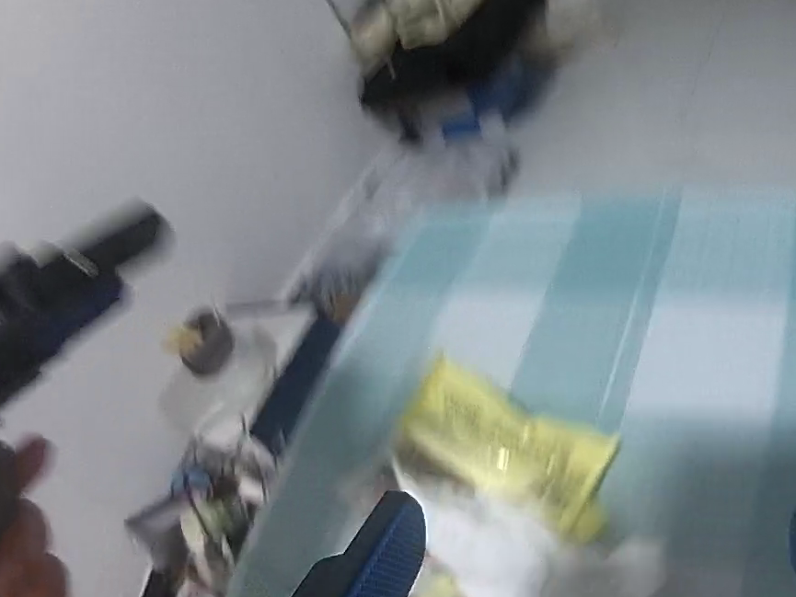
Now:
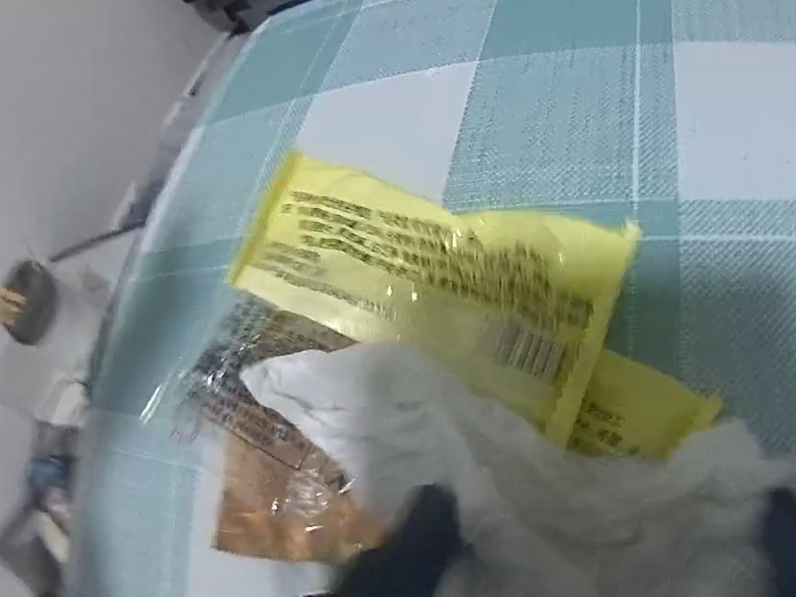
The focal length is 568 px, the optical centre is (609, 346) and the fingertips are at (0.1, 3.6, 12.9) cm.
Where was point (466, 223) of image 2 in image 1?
[531, 422]
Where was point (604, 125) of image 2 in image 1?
[600, 357]
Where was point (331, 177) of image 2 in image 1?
[463, 381]
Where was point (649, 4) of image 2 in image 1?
[653, 259]
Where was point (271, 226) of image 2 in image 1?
[427, 401]
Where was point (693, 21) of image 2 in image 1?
[675, 276]
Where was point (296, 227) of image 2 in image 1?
[442, 408]
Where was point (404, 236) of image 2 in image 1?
[499, 426]
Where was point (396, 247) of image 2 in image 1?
[494, 431]
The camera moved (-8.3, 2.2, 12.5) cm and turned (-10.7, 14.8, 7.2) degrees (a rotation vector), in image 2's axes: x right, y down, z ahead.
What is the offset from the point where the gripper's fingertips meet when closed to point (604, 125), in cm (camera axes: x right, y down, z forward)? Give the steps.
In image 1: (600, 357)
Lens distortion: small
Corrected for the turn = (600, 357) rotated by (10.7, -14.8, -7.2) degrees = (443, 259)
Parallax in x = 443 - 604 = -161 px
Pixels from centre = 443 - 609 = -166 px
Depth = (focal length * move right - pixels from centre * move ahead) / parallax = (568 * (-8.3) - (-166) * 12.5) / (-161) = (-4714.4 - (-2075)) / (-161) = -2639.4 / (-161) = 16.4 cm
Right of the camera ~ -0.2 cm
Down from the camera ~ -6.7 cm
From the fingertips = (right, down, depth) - fingertips = (-0.2, -6.7, 16.4) - (0.1, 3.6, 12.9) = (-0.3, -10.3, 3.5) cm
Would the fingertips close on that exact spot? no
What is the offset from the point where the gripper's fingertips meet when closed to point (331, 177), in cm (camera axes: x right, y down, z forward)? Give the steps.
In image 1: (463, 381)
Lens distortion: too large to triangulate
Depth ~ 14.8 cm
Right of the camera ~ -8.2 cm
Down from the camera ~ -5.0 cm
From the fingertips = (right, down, depth) - fingertips = (-8.2, -5.0, 14.8) - (0.1, 3.6, 12.9) = (-8.3, -8.6, 1.9) cm
Would the fingertips close on that exact spot? no
